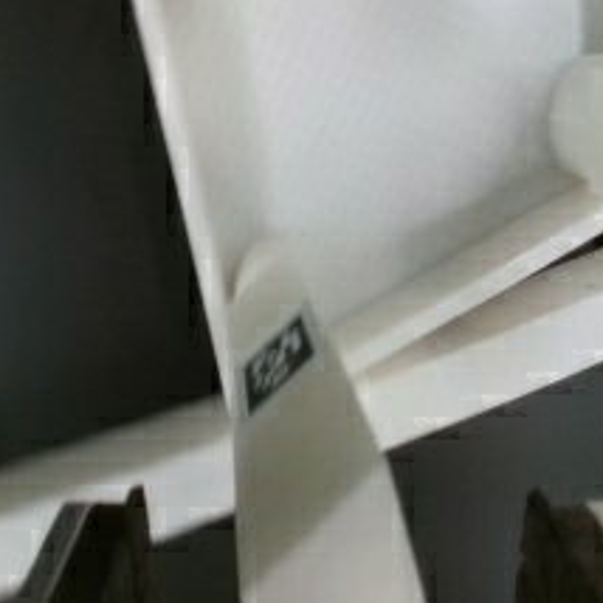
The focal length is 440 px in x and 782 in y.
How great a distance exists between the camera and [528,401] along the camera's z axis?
24.7 cm

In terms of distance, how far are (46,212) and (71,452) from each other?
64 millimetres

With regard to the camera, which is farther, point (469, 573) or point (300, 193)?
point (469, 573)

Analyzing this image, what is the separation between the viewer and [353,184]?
213 mm

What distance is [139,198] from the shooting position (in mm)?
202

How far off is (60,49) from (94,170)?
3.0 centimetres

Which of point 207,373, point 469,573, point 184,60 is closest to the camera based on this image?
point 184,60

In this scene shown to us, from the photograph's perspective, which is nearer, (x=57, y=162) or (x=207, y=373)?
(x=57, y=162)

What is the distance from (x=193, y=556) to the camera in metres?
0.232

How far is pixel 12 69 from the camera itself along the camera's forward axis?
0.187m

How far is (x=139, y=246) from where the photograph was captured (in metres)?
0.205

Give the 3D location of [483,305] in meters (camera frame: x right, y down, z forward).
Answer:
(0.087, 0.001, 0.213)

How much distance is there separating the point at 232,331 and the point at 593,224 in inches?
6.85

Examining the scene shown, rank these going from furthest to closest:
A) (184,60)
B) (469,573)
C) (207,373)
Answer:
(469,573) → (207,373) → (184,60)

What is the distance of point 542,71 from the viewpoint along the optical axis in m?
0.218

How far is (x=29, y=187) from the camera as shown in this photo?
0.637 ft

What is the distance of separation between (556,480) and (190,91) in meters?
0.234

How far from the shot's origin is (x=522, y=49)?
0.215 metres

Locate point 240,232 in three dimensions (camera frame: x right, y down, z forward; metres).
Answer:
(-0.028, -0.018, 0.209)

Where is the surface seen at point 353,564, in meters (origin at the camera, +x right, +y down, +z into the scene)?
(0.010, 0.028, 0.084)

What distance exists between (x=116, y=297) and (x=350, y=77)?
12.2cm

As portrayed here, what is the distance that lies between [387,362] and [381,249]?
1.36 inches
